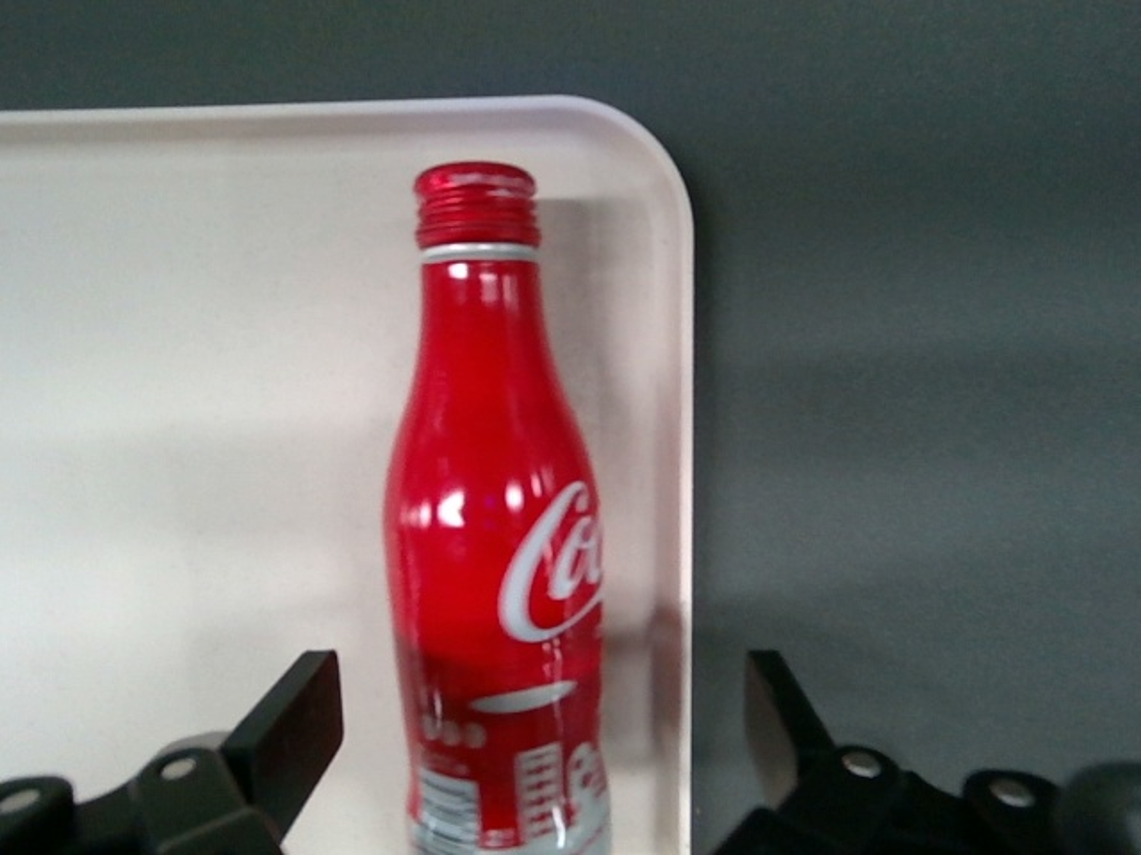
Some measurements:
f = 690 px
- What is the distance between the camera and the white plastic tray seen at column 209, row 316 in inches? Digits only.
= 7.4
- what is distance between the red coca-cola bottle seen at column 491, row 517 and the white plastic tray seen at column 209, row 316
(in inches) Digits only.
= 4.3
